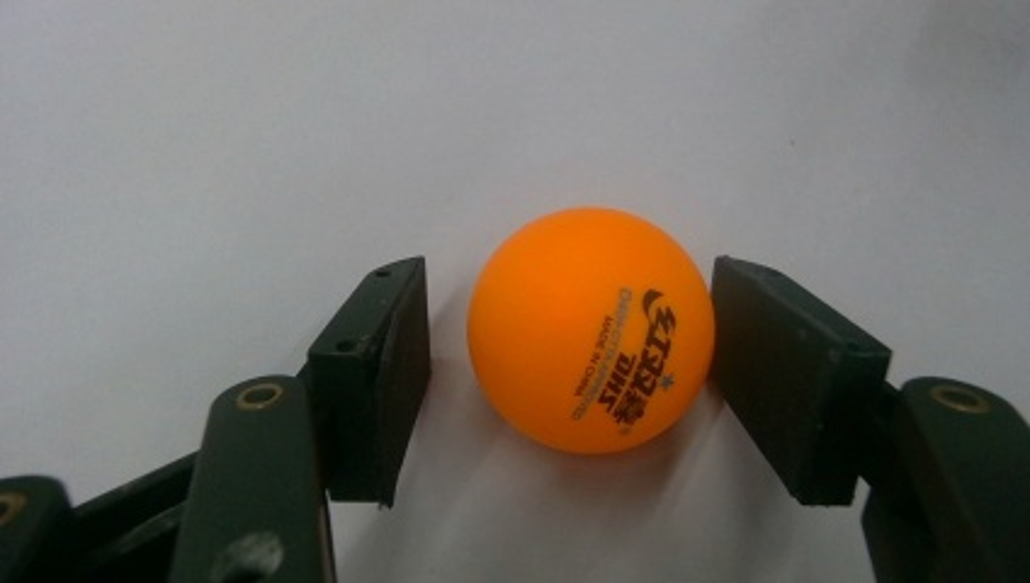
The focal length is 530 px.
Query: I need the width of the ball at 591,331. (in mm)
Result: I'd put it at 37 mm.
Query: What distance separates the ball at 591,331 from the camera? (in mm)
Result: Somewhere near 70 mm.
